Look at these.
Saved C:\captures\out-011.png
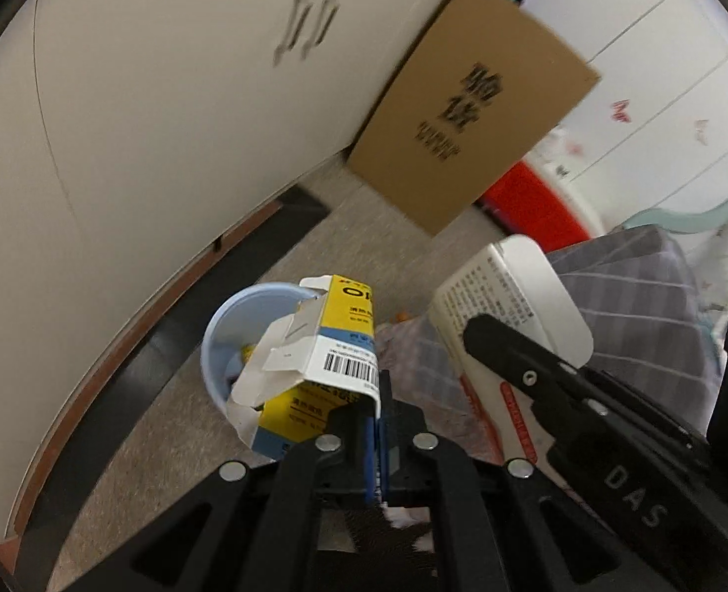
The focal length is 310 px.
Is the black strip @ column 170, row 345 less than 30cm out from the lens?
No

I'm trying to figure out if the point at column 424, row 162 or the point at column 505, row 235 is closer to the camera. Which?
The point at column 424, row 162

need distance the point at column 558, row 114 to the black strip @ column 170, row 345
113.7cm

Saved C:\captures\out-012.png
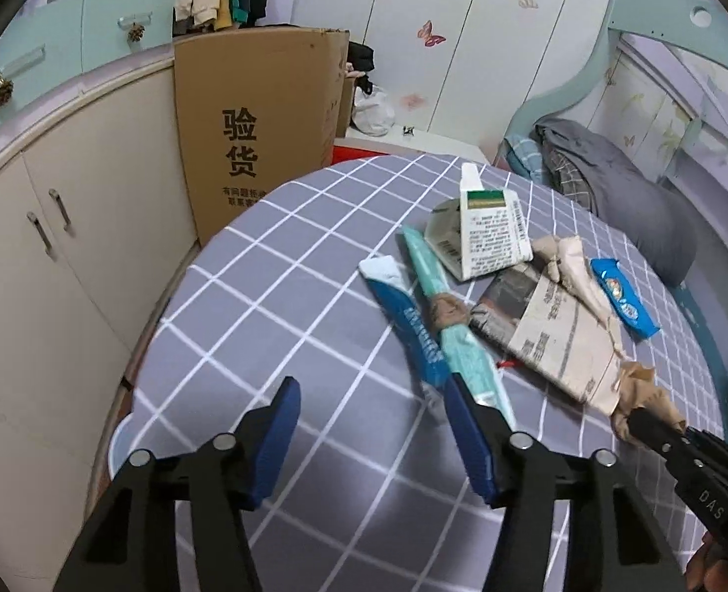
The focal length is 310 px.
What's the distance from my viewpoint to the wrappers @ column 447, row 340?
14.7cm

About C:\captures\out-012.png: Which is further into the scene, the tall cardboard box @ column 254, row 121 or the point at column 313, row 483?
The tall cardboard box @ column 254, row 121

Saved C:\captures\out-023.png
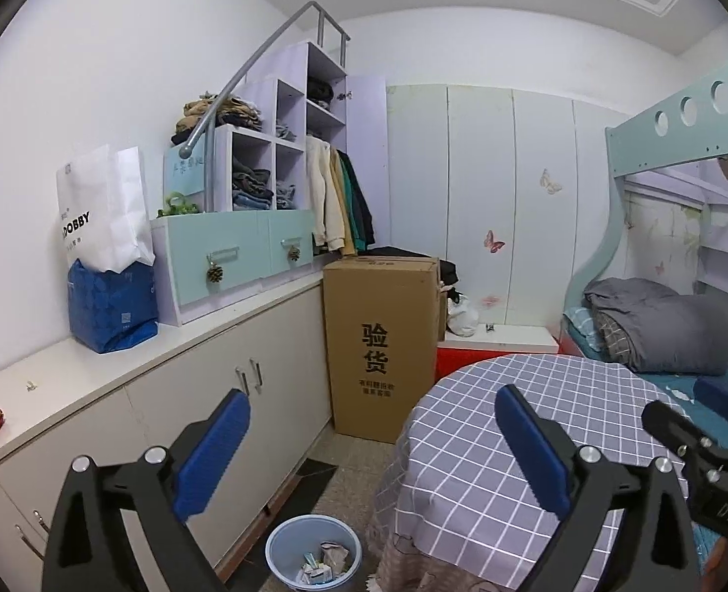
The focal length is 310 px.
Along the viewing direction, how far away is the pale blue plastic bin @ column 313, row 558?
66.8cm

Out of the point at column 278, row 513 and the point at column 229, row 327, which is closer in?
The point at column 229, row 327

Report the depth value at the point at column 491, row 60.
132.7cm

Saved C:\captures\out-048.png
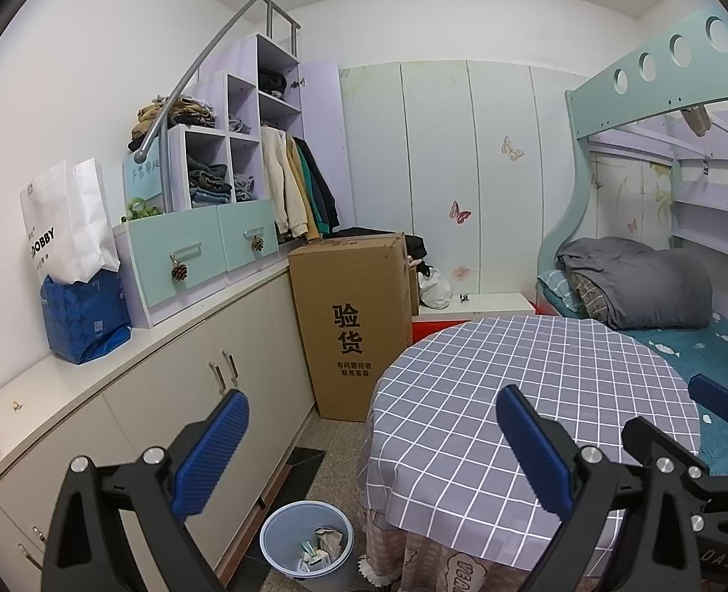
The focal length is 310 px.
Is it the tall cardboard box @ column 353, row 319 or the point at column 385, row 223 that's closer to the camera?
The tall cardboard box @ column 353, row 319

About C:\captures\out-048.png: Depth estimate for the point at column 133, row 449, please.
46.5cm

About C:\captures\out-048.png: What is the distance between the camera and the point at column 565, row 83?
120.5cm

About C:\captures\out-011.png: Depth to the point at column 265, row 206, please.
83.9cm

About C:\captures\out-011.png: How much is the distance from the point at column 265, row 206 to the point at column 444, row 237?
66.7cm

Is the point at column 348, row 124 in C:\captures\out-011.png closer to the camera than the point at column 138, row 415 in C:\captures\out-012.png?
No

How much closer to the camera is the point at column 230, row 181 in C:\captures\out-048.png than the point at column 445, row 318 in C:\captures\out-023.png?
52.6cm

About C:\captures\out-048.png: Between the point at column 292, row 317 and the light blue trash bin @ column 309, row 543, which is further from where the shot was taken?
The point at column 292, row 317

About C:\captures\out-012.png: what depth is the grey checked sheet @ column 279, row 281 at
16.8cm

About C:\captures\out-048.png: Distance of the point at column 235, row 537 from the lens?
71.5cm

